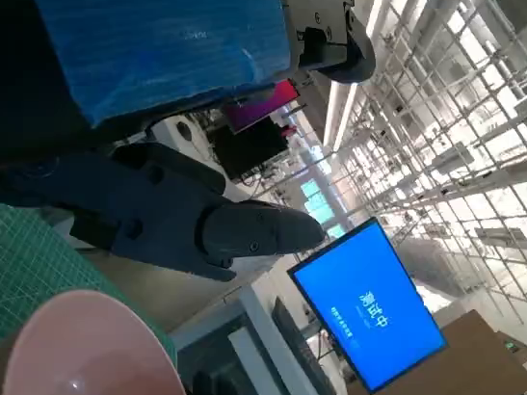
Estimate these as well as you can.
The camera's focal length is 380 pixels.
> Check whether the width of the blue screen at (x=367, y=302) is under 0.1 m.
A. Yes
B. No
B
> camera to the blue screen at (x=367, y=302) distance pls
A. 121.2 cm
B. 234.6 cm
A
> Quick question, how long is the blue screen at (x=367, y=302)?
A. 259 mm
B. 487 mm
B
